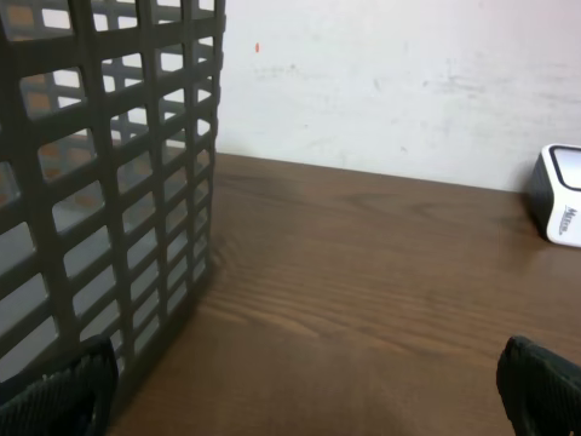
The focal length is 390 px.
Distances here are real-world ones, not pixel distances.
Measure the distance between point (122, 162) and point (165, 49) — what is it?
0.209ft

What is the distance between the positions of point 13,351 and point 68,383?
101 mm

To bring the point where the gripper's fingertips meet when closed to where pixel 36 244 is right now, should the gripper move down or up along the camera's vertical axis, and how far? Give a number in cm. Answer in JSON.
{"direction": "up", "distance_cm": 2.5}

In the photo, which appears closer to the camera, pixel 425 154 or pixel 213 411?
pixel 213 411

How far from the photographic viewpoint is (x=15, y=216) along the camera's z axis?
0.129 m

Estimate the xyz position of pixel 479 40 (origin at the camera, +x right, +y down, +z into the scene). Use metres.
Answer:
(0.243, -0.228, 0.492)

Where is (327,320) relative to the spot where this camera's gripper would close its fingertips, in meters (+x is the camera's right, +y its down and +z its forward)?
(0.028, 0.052, 0.234)

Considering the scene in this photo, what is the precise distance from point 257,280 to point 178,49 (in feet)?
0.708

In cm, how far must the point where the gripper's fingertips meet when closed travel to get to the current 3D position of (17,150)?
10.7

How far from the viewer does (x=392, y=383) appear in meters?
0.280

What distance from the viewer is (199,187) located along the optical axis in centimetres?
26.1

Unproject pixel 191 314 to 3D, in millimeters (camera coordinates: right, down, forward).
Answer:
(-81, 79, 327)

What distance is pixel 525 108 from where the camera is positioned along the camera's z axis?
20.44 inches

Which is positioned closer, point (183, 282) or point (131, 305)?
point (131, 305)

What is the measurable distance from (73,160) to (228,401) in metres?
0.186

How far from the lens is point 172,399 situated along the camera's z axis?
0.860 feet

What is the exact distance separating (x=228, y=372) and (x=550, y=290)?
31.7 cm

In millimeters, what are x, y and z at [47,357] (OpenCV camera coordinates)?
(-98, 57, 162)

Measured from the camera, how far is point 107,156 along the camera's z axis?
162 mm

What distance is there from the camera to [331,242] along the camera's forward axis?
1.409ft

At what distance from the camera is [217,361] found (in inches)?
11.39

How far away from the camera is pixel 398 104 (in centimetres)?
55.5

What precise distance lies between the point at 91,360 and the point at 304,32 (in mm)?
534

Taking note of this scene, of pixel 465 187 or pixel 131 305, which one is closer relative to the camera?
pixel 131 305

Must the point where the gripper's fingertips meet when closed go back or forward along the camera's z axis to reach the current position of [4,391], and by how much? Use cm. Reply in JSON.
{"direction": "back", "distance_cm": 2.7}

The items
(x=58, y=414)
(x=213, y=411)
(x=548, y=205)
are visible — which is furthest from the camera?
(x=548, y=205)

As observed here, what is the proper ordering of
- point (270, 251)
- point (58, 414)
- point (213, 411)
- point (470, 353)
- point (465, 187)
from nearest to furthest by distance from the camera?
point (58, 414)
point (213, 411)
point (470, 353)
point (270, 251)
point (465, 187)
